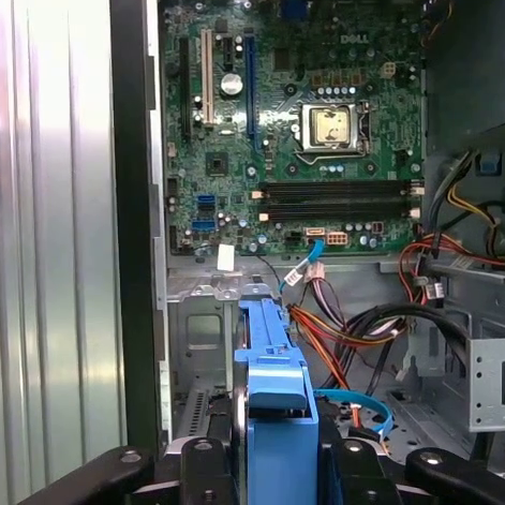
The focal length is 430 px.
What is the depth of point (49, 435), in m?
0.43
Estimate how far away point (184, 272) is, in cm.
41.3
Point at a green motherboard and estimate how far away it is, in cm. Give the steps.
Location: (294, 114)
Opposite edges: (292, 18), (294, 250)
Apparent size = √((294 - 292)² + (250 - 18)²) = 232 px
True size ≈ 21.9 cm
Distance = focal length · true size / apparent size = 430 · 21.9 / 232 = 40.6 cm
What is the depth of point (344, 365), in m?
0.37
